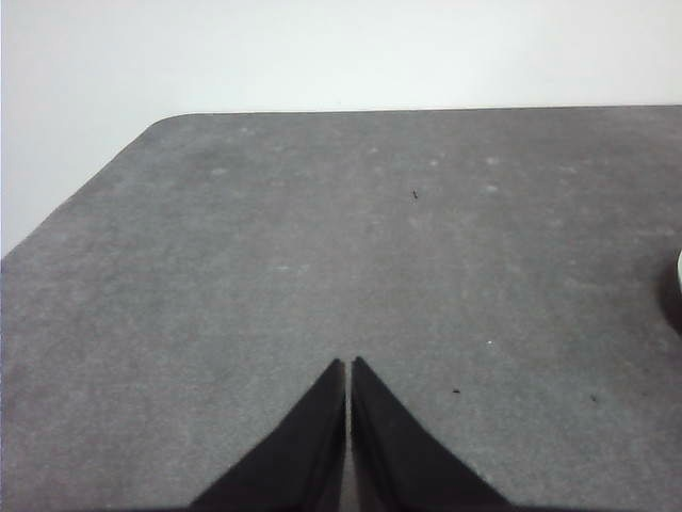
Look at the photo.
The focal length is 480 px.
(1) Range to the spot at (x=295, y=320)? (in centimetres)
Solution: around 31.6 centimeters
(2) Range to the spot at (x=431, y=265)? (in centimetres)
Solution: around 36.7 centimeters
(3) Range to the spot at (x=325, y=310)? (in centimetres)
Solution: around 32.4 centimeters
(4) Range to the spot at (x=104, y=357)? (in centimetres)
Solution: around 29.1 centimeters
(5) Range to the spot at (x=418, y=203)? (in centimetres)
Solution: around 45.3 centimeters
